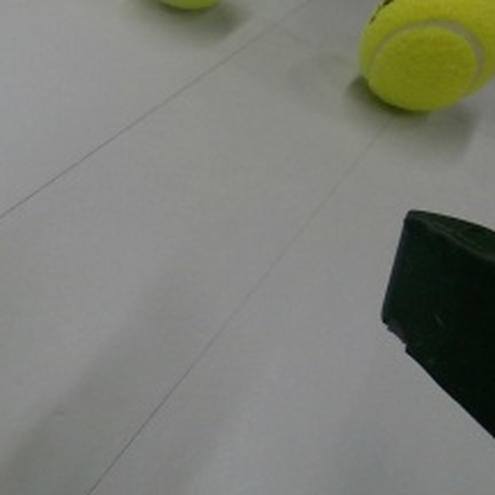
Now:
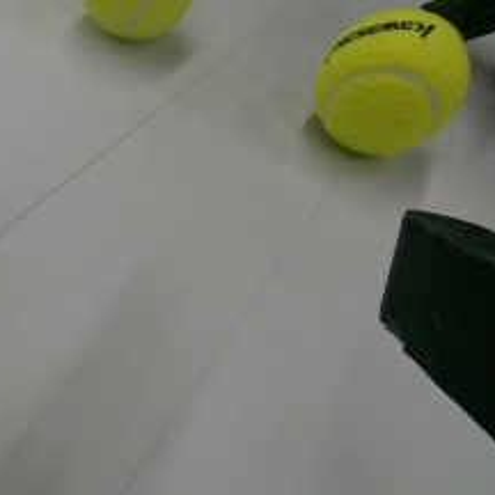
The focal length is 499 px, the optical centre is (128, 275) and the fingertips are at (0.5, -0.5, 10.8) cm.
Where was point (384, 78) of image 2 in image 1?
[429, 30]
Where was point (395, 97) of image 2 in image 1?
[439, 48]
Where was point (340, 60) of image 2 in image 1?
[386, 17]
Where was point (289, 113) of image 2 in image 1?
[335, 75]
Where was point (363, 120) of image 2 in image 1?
[408, 73]
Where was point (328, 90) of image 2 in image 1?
[374, 46]
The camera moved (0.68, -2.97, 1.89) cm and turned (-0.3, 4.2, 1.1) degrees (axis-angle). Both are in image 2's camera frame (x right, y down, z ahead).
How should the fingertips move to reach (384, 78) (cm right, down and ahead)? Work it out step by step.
Same point in image 1: (429, 30)
Lens distortion: small
Corrected for the turn = (429, 30) rotated by (0.3, -4.2, -1.1) degrees = (377, 31)
Disparity in y = 31 - 78 = -47 px
Pixels from centre = 31 - 275 = -244 px
Depth = (focal length × move down - pixels from centre × move ahead) / disparity = (499 × (-2.97) - (-244) × 1.89) / (-47) = (-1482.03 - (-461.16)) / (-47) = -1020.87 / (-47) = 21.7 cm
Right of the camera = (x - centre x) × depth / focal length = (384 - 128) × 21.7 / 499 = 11.1 cm
Down from the camera = (y - centre y) × depth / focal length = (78 - 275) × 21.7 / 499 = -8.6 cm
Offset = (right, down, depth) - fingertips = (11.1, -8.6, 21.7) - (0.5, -0.5, 10.8) = (10.6, -8.1, 10.9) cm
Is that point where the fingertips would close? no
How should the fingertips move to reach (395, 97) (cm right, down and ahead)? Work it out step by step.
Same point in image 1: (439, 48)
Lens distortion: small
Corrected for the turn = (439, 48) rotated by (0.3, -4.2, -1.1) degrees = (387, 49)
Disparity in y = 49 - 97 = -48 px
Pixels from centre = 49 - 275 = -226 px
Depth = (focal length × move down - pixels from centre × move ahead) / disparity = (499 × (-2.97) - (-226) × 1.89) / (-48) = (-1482.03 - (-427.14)) / (-48) = -1054.89 / (-48) = 22.0 cm
Right of the camera = (x - centre x) × depth / focal length = (395 - 128) × 22.0 / 499 = 11.8 cm
Down from the camera = (y - centre y) × depth / focal length = (97 - 275) × 22.0 / 499 = -7.8 cm
Offset = (right, down, depth) - fingertips = (11.8, -7.8, 22.0) - (0.5, -0.5, 10.8) = (11.3, -7.3, 11.2) cm
Is that point where the fingertips would close? no
